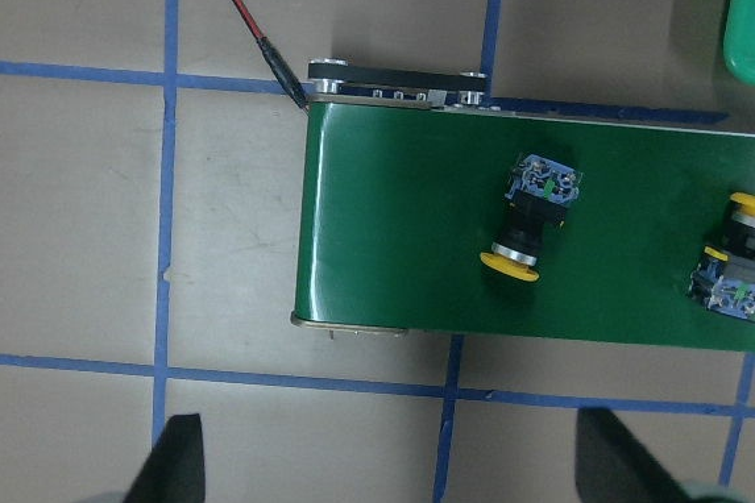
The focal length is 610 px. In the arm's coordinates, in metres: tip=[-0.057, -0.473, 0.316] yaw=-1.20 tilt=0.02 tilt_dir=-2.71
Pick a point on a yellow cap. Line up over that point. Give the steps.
Yellow cap: at (493, 261)
Where the gripper would land: (357, 241)
Error right in the image ≈ 0.086 m
Error up in the image ≈ -0.012 m
Image right, in the arm's axes = (cos(yaw), sin(yaw)) = (cos(-1.20), sin(-1.20)) = (0.362, -0.932)
Image up, in the arm's axes = (-sin(yaw), cos(yaw)) = (0.932, 0.362)
Move = error right × image right + error up × image up = 0.086 × (0.362, -0.932) + (-0.012) × (0.932, 0.362) = (0.020, -0.084) m
Goal = tip + move = (-0.057, -0.473) + (0.020, -0.084) = (-0.037, -0.557) m
Length of the move = √(0.020² + (-0.084)²) = 0.086 m
Lined up before moving (within 0.02 m)? 0.086 ≥ 0.02, so no
